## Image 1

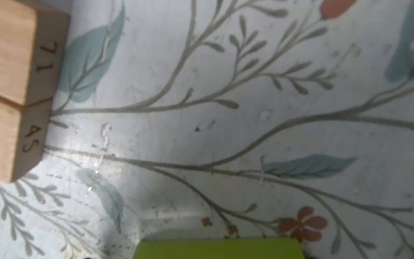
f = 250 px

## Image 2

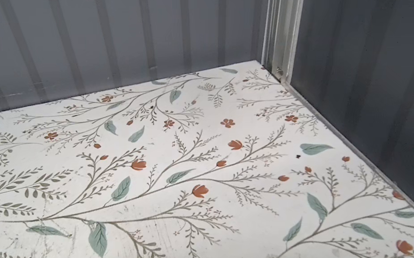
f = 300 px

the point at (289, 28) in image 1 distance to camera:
7.1 cm.
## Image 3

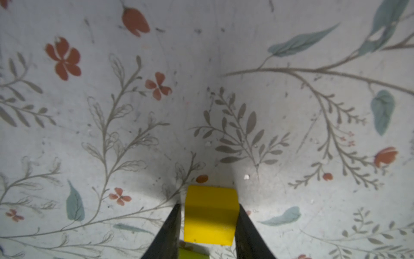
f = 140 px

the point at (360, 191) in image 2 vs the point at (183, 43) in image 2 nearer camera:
The point at (360, 191) in image 2.
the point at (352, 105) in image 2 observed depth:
38.8 cm.
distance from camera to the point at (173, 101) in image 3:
7.5 cm.
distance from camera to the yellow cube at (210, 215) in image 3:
8.1 cm.
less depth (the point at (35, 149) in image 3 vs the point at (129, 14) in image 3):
The point at (129, 14) in image 3.
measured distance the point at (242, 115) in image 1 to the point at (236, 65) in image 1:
1.5 cm.
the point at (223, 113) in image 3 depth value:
7.6 cm.
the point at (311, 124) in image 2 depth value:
35.7 cm.
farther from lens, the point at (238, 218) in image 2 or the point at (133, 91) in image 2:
The point at (133, 91) in image 2.
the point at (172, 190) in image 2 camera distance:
28.2 cm.
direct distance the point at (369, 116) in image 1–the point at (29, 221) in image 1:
12.8 cm.
